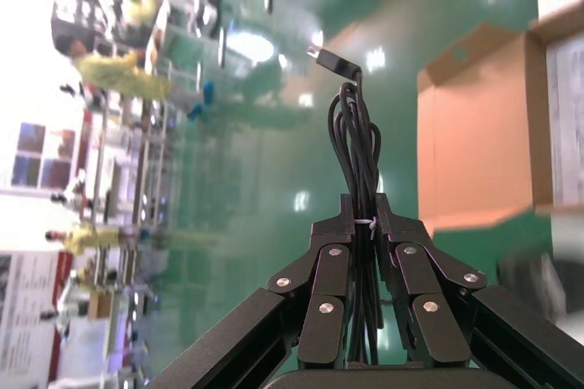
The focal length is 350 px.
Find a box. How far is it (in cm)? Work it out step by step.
Pixel: (486, 178)
Edge pixels: (530, 26), (551, 211)
Size in the image = √((551 - 530)² + (211 - 26)²) = 186 px
Real size ≈ 23.5 cm
Depth = focal length × real size / size in the image = 350 × 23.5 / 186 = 44.2 cm
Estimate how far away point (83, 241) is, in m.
3.557
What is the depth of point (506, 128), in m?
0.459
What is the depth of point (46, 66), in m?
3.723
